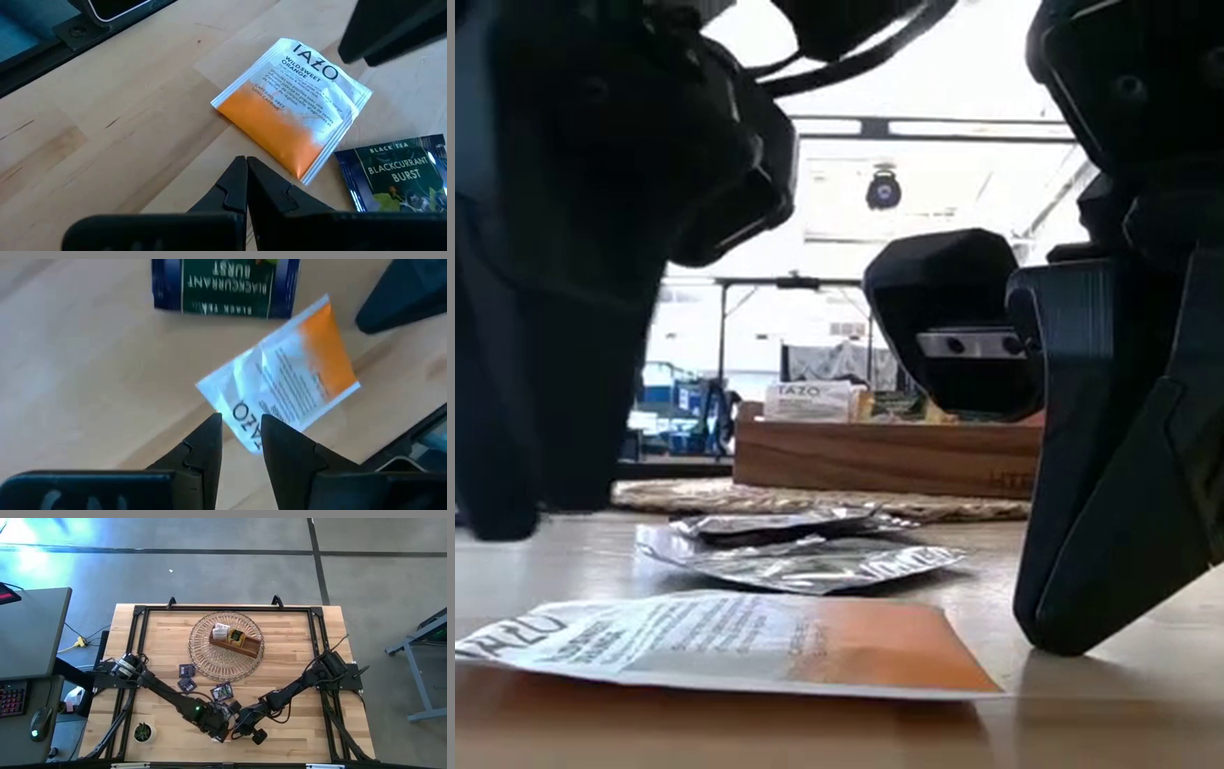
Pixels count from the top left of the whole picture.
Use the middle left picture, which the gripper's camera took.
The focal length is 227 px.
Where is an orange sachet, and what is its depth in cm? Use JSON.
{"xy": [293, 378], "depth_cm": 12.3}
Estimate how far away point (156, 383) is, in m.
0.104
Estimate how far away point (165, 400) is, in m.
0.108
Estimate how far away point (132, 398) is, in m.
0.103
